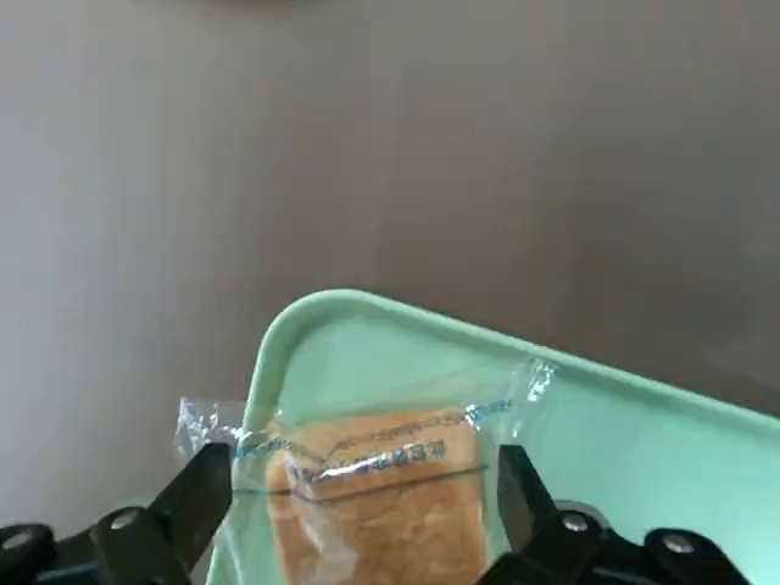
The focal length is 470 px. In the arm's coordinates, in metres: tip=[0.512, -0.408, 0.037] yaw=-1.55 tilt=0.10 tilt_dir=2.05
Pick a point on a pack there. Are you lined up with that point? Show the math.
Pack there: pixel (372, 489)
Where the gripper would land: (379, 415)
Offset right in the image ≈ -0.001 m
Offset up in the image ≈ -0.024 m
Image right, in the arm's axes = (cos(yaw), sin(yaw)) = (cos(-1.55), sin(-1.55)) = (0.021, -1.000)
Image up, in the arm's axes = (-sin(yaw), cos(yaw)) = (1.000, 0.021)
Move = offset right · image right + offset up · image up = -0.001 · (0.021, -1.000) + (-0.024) · (1.000, 0.021) = (-0.024, 0.000) m
Target = tip + move = (0.512, -0.408) + (-0.024, 0.000) = (0.488, -0.408) m
Length of the move = √((-0.024)² + 0.000²) = 0.024 m
Lined up (within 0.02 m)? 0.024 ≥ 0.02, so no
